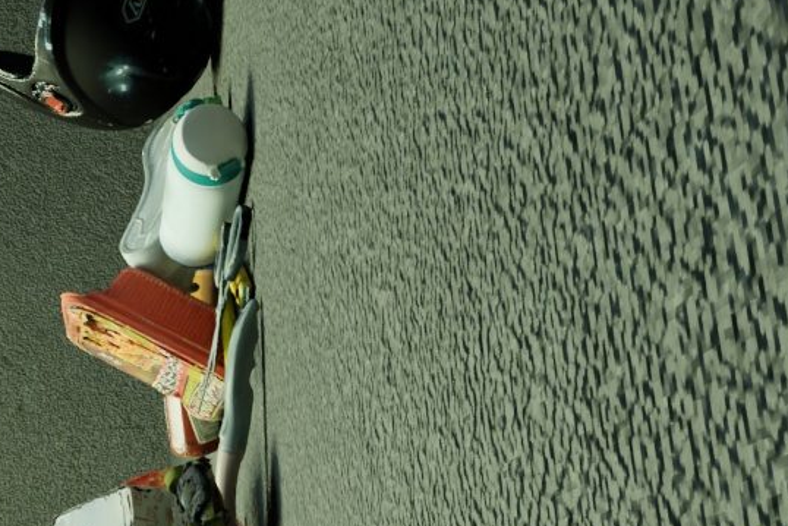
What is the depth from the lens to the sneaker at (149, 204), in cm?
136.2
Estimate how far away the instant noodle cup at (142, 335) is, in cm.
130.2
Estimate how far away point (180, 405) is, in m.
1.466
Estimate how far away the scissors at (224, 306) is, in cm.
109.8
